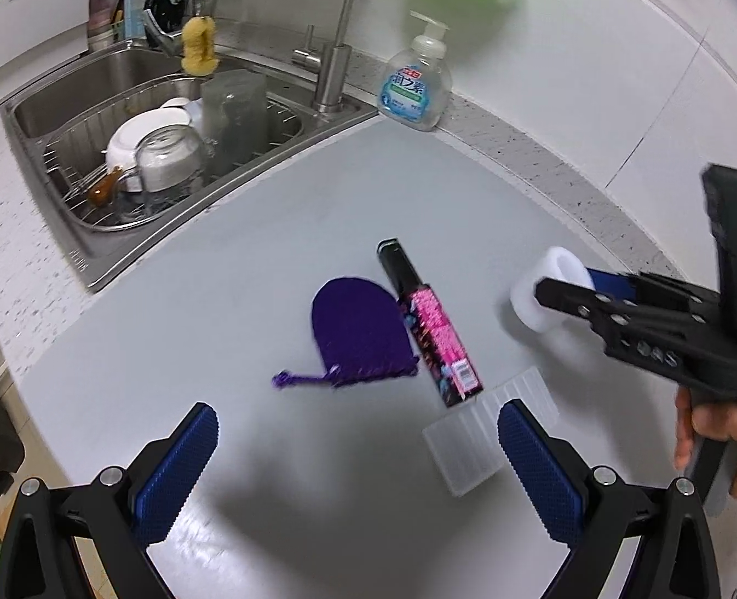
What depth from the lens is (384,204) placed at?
29.8cm

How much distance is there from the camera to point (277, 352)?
199 mm

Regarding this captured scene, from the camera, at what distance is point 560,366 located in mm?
250

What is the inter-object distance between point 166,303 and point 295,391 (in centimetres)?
10.5

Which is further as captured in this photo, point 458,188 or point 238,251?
point 458,188

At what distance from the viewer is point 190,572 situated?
11.4 centimetres

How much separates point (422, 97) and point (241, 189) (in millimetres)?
255

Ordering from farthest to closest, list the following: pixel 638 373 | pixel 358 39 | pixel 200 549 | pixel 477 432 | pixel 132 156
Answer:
1. pixel 358 39
2. pixel 132 156
3. pixel 638 373
4. pixel 477 432
5. pixel 200 549

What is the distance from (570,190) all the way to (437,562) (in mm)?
436

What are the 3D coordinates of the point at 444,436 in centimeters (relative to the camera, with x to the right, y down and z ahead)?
(4.8, 8.4, 19.2)

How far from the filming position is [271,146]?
356 mm

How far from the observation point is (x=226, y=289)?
212 millimetres

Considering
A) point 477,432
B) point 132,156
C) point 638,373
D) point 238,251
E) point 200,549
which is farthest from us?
point 132,156

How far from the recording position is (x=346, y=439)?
0.181 m

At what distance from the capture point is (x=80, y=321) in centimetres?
16.9

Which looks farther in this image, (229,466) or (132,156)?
(132,156)

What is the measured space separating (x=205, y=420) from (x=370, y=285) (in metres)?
0.159

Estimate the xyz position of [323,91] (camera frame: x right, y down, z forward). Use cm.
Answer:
(-5.4, -26.1, 36.1)

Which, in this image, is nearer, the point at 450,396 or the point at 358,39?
the point at 450,396

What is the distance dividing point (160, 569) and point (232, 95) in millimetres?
405

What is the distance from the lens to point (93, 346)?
16.4 centimetres

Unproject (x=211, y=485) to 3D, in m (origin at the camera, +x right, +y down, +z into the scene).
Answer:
(-0.084, 0.100, 0.146)

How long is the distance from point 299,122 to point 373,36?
189mm
